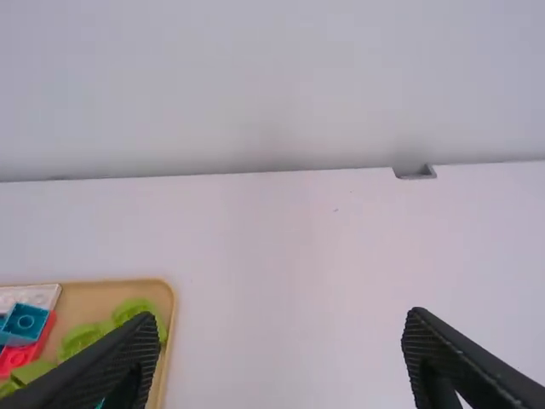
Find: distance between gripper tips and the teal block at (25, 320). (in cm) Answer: 35.6 centimeters
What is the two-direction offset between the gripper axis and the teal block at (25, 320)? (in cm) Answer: 25.6 centimeters to the left; 17.4 centimeters down
